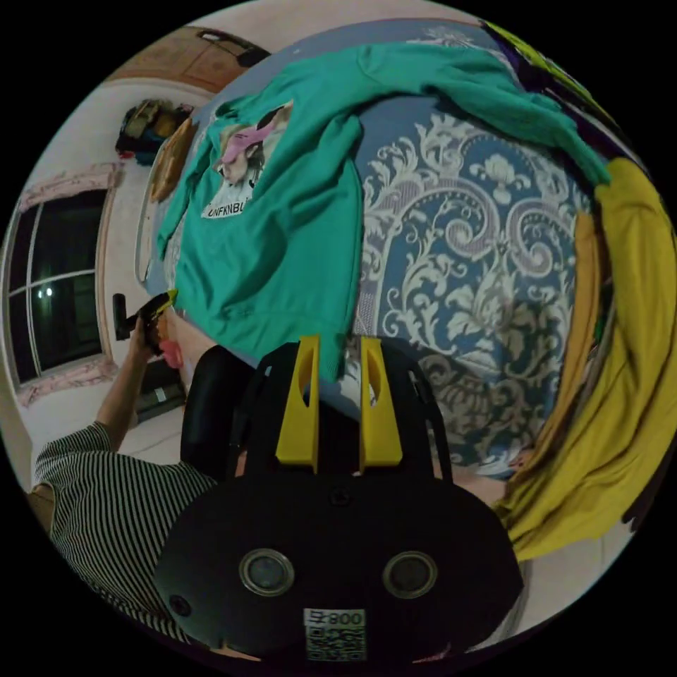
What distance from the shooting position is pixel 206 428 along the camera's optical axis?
312 millimetres

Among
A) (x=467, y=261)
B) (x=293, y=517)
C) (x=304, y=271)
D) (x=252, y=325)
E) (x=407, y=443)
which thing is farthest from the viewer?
(x=252, y=325)

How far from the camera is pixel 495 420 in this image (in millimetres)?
141

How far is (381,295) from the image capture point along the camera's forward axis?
0.18m

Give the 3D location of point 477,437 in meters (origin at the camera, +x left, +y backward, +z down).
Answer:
(-0.138, -0.151, 0.091)

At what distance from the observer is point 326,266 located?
0.20 m

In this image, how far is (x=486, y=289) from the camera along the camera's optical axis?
0.13m

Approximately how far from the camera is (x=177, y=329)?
1891 millimetres

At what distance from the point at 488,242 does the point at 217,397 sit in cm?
44.5

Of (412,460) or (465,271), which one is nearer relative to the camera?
(412,460)

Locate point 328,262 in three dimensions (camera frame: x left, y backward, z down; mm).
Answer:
(7, -196, -85)

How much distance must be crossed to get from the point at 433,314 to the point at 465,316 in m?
0.03

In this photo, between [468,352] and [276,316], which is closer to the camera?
[468,352]

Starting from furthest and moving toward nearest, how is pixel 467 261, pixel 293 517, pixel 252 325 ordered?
pixel 252 325, pixel 467 261, pixel 293 517

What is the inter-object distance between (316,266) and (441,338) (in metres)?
0.15

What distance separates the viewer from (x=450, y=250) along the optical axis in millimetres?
140

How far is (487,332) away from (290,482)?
173mm

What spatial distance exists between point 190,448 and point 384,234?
1.607 feet

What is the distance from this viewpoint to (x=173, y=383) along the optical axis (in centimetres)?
200.3

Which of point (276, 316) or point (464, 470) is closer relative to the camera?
point (464, 470)

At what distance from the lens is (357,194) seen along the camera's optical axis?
16.4 cm

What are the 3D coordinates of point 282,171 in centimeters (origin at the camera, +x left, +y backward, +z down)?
(6.9, -19.2, -22.2)

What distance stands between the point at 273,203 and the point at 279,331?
0.16 m
